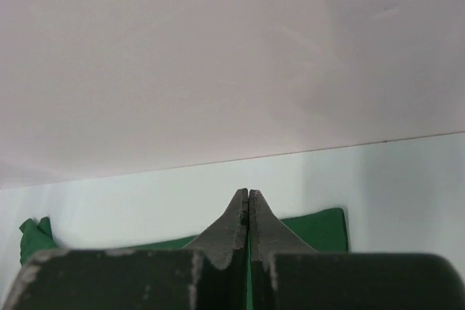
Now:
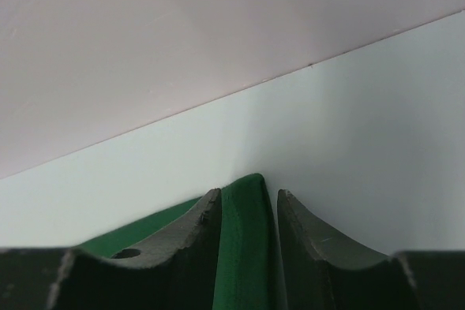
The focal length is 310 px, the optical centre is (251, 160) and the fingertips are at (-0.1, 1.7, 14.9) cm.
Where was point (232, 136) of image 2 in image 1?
[316, 179]
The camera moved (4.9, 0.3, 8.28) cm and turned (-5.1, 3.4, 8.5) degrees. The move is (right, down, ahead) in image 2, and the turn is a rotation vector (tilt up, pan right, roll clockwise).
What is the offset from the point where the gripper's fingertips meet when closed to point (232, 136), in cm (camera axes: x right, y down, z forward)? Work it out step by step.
Match in image 1: (316, 179)
Lens distortion: small
Corrected for the turn = (316, 179) rotated by (5.1, -3.4, -8.5) degrees = (297, 143)
Disparity in x = 297 − 232 = 65 px
Pixels from centre = 297 − 251 = 46 px
Depth = (focal length × move right − pixels from centre × move ahead) / disparity = (310 × 4.9 − 46 × 8.28) / 65 = (1519 − 380.88) / 65 = 1138.12 / 65 = 17.5 cm
Right of the camera = (x − centre x) × depth / focal length = (232 − 251) × 17.5 / 310 = -1.1 cm
Down from the camera = (y − centre y) × depth / focal length = (136 − 160) × 17.5 / 310 = -1.4 cm
Offset = (right, down, depth) − fingertips = (-1.1, -1.4, 17.5) − (-0.1, 1.7, 14.9) = (-1.0, -3.1, 2.6) cm
Between the fingers? no
